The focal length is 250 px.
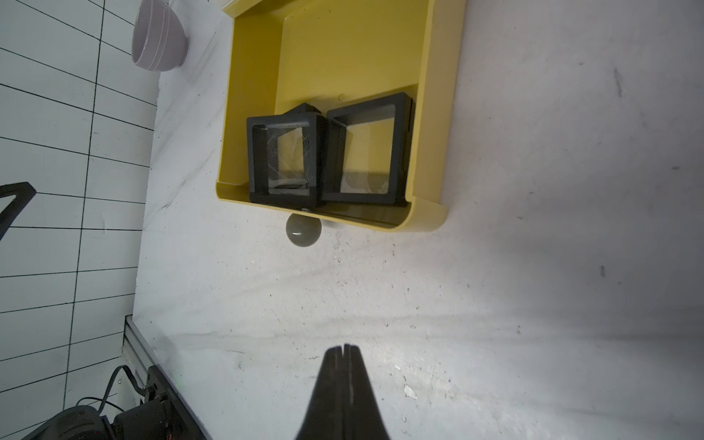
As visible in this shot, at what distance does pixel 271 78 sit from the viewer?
0.844ft

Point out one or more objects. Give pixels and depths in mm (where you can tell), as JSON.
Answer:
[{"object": "grey knob", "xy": [303, 229], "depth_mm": 190}, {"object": "pulled-out yellow tier", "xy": [433, 114]}]

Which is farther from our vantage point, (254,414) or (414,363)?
(254,414)

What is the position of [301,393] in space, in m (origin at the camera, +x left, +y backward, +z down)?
(0.039, -0.232, 0.152)

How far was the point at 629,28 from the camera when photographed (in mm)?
118

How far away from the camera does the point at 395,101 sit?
16.3 centimetres

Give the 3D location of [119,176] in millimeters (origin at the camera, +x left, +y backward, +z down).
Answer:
(471, -519, -86)

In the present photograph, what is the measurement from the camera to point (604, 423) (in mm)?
115

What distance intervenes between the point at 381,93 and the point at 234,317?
286 millimetres

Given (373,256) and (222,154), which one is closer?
(373,256)

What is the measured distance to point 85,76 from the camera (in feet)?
1.505

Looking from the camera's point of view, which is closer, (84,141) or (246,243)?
(246,243)

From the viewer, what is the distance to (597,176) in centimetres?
12.1

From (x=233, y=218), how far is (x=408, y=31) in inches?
10.53

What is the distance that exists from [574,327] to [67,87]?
0.747 metres

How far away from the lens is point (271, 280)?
0.268 metres

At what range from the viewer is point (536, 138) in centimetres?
13.7

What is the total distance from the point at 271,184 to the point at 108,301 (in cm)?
57.8
